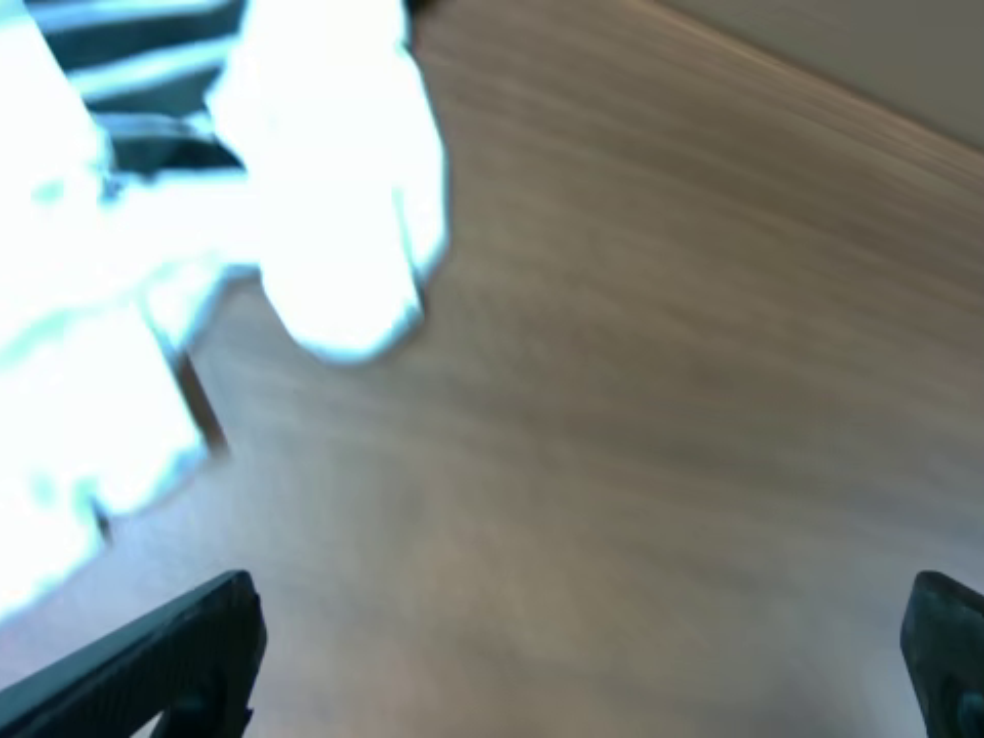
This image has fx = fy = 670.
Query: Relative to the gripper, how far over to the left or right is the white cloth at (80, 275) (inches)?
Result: left by 6.7
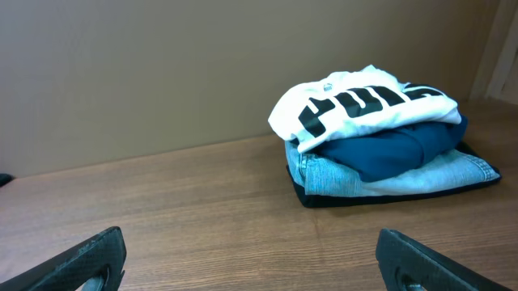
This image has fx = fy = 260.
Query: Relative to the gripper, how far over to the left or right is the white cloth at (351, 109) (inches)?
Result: right by 4.8
